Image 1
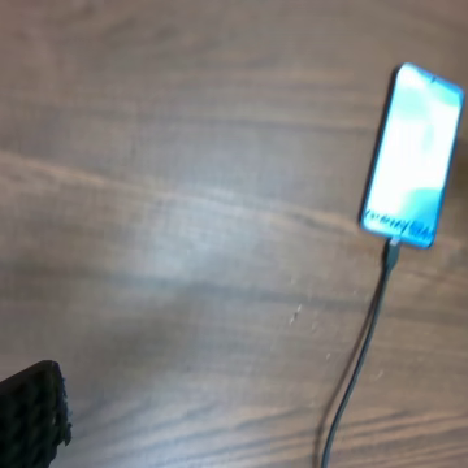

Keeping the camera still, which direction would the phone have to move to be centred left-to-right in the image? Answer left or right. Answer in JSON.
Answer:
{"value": "left"}
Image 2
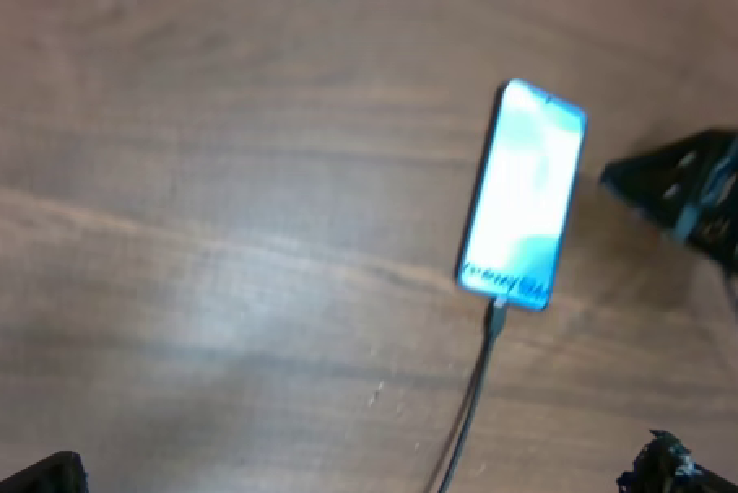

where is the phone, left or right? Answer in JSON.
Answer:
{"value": "right"}
